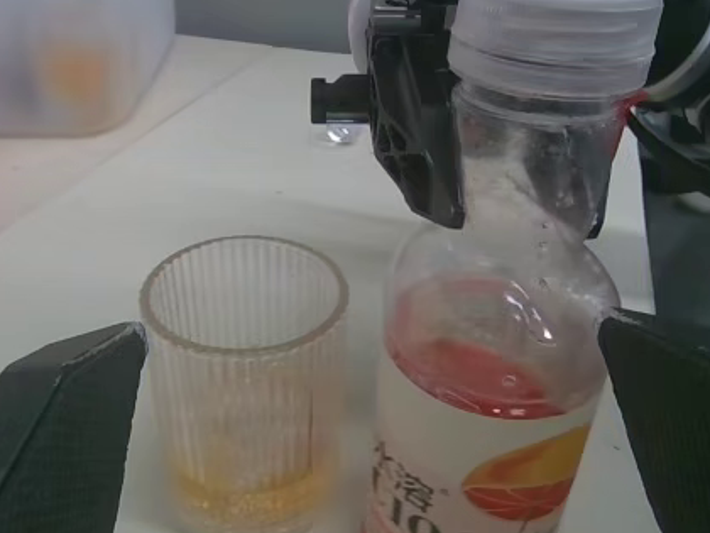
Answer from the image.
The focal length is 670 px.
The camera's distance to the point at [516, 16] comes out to 0.13 m.
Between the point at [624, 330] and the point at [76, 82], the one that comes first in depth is the point at [624, 330].
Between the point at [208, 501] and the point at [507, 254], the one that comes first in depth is the point at [507, 254].
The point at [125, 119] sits 0.57 m from the camera.
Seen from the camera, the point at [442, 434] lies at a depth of 0.17 m.
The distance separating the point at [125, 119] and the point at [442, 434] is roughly 0.49 m.
